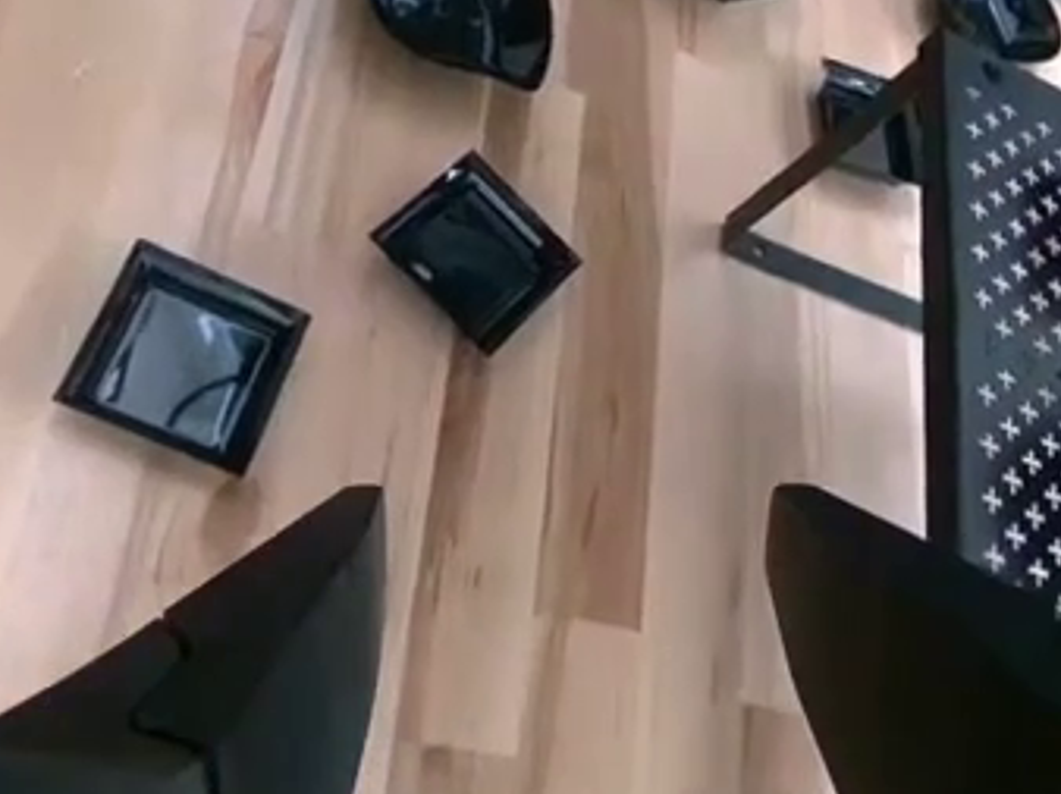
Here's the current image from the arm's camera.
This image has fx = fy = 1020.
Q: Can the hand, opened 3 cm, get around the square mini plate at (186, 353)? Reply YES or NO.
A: NO
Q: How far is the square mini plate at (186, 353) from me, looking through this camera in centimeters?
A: 33.1
